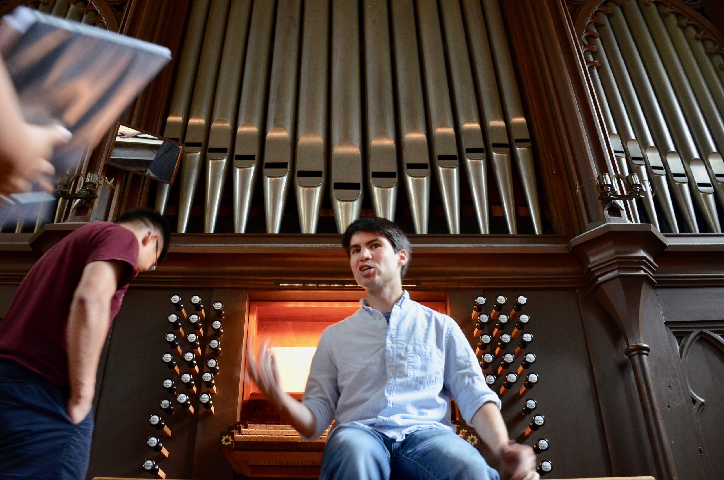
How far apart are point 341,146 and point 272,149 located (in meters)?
0.47

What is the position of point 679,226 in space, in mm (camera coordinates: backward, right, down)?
(-4211, 2126, -91)

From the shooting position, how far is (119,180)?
155 inches

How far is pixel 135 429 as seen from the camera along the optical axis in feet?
10.6

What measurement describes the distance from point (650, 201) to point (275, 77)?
9.34ft

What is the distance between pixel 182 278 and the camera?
3678 mm

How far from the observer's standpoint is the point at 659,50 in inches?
208

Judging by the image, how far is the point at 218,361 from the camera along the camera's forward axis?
3408mm

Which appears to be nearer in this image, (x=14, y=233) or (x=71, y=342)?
(x=71, y=342)

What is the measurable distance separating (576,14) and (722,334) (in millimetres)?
3052

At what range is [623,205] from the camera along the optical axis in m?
3.78

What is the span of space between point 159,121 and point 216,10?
60.3 inches

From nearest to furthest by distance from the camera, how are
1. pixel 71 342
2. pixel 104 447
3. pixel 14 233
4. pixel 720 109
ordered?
pixel 71 342, pixel 104 447, pixel 14 233, pixel 720 109

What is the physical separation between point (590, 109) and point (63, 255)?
11.1 ft

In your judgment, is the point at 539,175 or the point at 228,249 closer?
the point at 228,249

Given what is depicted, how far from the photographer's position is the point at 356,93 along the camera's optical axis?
478 cm

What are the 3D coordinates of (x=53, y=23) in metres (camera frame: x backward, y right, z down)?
(-1.44, -0.71, -0.50)

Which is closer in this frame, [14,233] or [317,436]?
[317,436]

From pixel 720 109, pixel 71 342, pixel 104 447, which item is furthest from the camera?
pixel 720 109

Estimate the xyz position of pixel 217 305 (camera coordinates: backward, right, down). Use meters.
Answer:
(-3.53, -0.81, 0.37)

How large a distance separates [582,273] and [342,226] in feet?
4.75

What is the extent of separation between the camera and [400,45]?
5.18 m

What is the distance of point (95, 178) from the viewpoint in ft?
12.1
